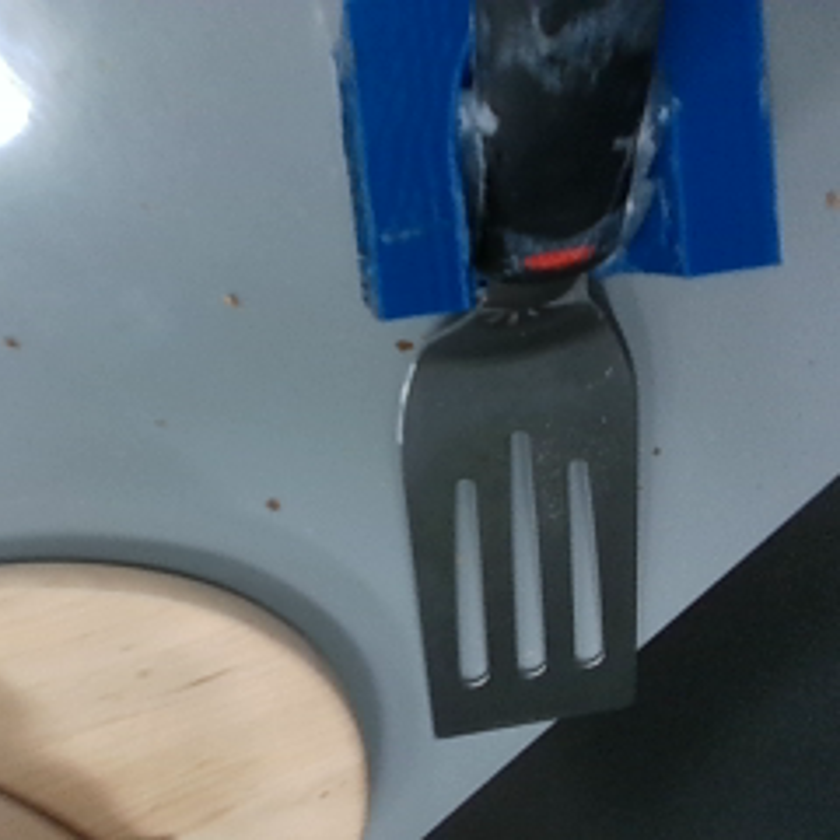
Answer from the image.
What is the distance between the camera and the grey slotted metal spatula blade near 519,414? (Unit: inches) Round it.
7 in
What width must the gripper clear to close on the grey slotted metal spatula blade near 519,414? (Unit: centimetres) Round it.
4 cm
